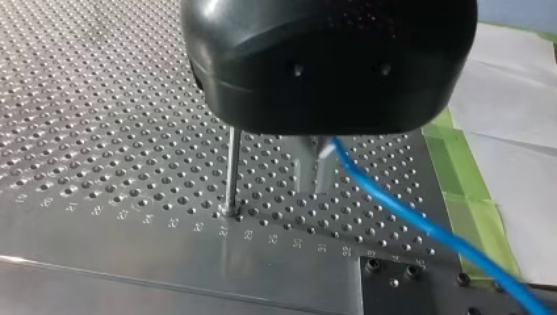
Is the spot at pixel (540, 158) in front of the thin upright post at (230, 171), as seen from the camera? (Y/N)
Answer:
N
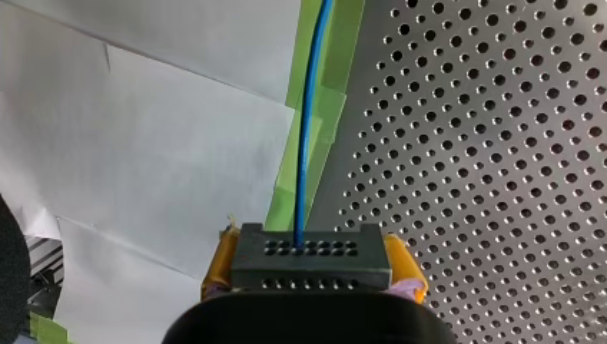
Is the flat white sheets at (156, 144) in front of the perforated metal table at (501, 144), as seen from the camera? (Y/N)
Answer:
N
